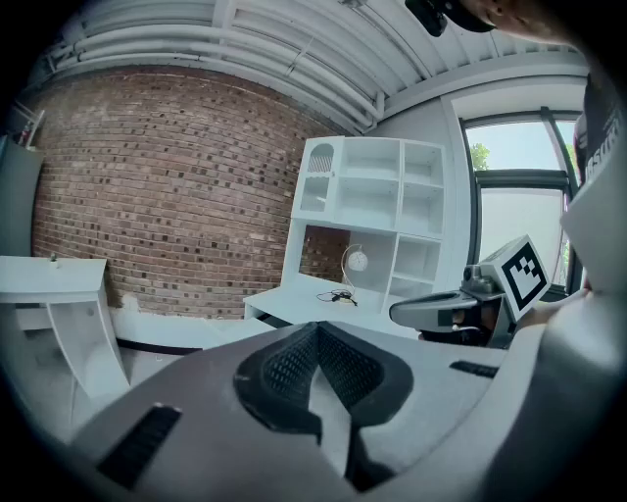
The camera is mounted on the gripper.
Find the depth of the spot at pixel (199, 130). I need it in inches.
31.4 inches
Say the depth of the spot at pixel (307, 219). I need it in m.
1.008 metres
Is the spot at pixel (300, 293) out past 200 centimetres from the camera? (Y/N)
N
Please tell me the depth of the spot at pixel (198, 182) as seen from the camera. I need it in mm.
884 millimetres
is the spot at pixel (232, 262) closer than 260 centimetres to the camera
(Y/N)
Y
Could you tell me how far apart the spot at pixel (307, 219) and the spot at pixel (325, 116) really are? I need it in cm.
140.4 centimetres
